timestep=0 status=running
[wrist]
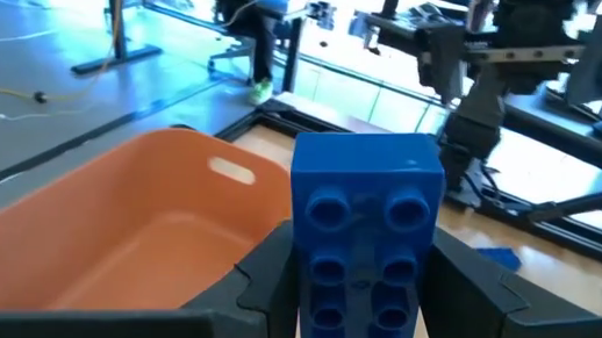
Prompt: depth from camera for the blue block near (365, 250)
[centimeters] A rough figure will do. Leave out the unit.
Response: 9

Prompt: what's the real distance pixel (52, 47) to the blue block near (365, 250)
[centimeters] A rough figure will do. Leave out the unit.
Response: 358

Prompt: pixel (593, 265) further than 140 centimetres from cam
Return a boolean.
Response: false

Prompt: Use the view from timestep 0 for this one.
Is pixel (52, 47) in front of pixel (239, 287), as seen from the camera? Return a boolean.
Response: false

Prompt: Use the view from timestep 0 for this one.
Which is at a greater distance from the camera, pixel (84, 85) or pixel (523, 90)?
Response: pixel (84, 85)

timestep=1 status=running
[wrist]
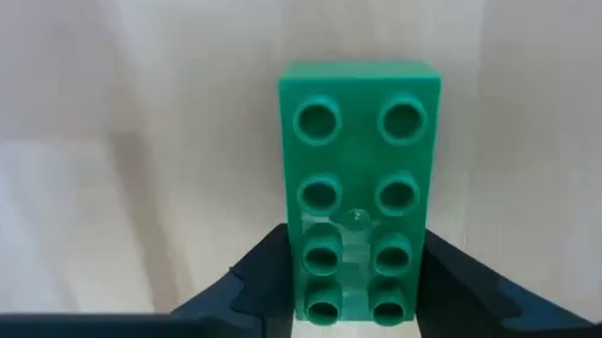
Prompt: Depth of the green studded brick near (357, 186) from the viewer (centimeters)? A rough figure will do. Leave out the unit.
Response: 8

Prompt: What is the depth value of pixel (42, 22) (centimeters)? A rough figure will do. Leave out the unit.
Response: 10

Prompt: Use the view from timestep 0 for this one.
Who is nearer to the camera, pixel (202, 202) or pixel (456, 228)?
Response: pixel (202, 202)

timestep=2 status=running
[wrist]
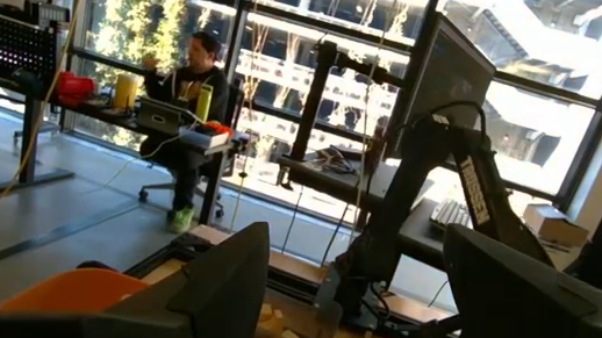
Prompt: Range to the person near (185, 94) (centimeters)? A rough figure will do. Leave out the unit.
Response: 260

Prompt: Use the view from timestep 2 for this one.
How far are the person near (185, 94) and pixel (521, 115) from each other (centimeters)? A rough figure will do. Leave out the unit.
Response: 290

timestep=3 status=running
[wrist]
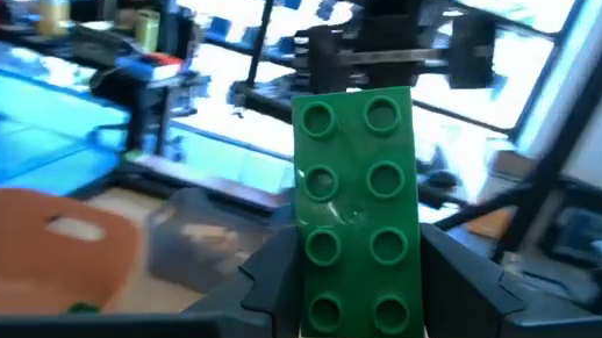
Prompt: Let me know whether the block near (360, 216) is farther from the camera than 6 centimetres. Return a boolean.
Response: true

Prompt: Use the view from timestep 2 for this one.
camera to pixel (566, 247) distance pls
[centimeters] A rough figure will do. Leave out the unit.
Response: 306

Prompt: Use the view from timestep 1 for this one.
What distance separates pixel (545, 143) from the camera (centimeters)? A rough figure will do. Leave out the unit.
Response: 10

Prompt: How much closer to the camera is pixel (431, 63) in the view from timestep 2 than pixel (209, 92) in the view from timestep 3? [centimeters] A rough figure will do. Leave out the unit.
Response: 256

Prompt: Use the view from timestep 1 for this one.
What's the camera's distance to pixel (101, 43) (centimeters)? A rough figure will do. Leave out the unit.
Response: 10

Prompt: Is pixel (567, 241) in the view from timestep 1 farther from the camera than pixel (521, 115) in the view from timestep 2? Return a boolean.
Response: false

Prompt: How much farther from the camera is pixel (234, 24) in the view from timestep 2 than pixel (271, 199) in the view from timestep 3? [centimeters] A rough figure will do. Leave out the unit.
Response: 268

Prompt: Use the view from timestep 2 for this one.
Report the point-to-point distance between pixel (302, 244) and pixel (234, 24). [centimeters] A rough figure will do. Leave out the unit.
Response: 208

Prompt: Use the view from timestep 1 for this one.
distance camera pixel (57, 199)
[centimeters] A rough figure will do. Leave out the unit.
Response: 13

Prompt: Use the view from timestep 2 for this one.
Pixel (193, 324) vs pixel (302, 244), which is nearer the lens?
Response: pixel (193, 324)

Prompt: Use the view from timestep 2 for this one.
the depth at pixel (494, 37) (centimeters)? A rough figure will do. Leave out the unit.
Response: 328

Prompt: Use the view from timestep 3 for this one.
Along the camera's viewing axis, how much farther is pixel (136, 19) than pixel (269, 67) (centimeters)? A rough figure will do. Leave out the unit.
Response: 108

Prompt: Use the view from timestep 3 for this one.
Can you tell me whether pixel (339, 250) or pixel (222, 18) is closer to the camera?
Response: pixel (339, 250)

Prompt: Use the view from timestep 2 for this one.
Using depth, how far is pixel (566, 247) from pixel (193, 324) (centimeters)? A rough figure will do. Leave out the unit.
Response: 384

